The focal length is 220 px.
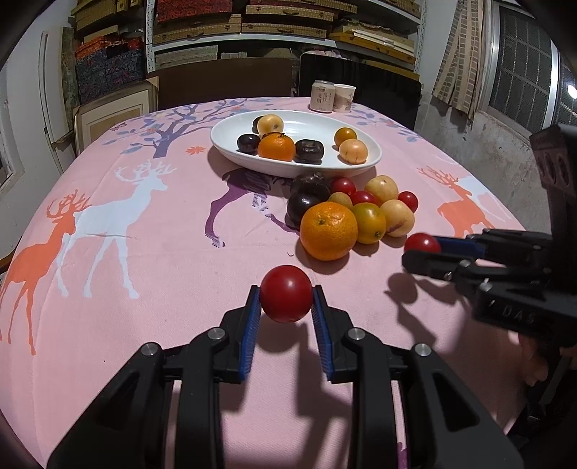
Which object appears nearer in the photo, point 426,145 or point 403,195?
point 403,195

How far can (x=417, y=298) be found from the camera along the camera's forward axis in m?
0.159

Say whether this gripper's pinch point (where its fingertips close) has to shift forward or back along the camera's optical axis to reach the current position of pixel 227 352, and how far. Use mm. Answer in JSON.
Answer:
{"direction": "back", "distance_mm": 59}

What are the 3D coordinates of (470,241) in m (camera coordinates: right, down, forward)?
(0.141, 0.003, 0.124)

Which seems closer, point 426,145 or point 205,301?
point 205,301

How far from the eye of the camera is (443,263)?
111 mm

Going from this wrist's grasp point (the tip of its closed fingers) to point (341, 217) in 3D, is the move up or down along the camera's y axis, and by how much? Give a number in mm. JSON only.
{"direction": "up", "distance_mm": 50}

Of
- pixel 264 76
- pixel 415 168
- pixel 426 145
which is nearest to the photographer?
pixel 415 168

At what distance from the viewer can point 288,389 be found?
110 mm

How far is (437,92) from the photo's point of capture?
3.469 feet

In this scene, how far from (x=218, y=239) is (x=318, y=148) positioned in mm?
177

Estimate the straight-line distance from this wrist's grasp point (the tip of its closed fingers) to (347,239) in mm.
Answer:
65

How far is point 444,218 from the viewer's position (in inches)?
9.51

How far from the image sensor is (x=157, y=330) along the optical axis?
0.125 meters

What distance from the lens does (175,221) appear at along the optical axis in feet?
0.659

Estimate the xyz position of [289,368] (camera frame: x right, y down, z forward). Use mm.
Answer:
(3, 80, 120)

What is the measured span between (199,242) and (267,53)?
146.8 centimetres

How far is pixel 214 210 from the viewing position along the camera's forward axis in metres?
0.217

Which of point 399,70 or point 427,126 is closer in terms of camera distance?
point 399,70

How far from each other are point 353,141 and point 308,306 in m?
0.261

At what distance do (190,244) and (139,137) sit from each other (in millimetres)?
364

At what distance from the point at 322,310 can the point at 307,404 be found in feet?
0.216

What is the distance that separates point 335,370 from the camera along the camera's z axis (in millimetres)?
64

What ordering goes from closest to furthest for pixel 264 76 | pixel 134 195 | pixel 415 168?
pixel 134 195 → pixel 415 168 → pixel 264 76

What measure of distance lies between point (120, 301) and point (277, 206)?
173mm

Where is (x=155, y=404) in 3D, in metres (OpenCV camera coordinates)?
(-0.040, 0.051, 0.045)

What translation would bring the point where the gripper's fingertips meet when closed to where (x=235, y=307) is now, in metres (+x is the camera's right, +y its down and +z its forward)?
(-0.034, 0.014, 0.017)
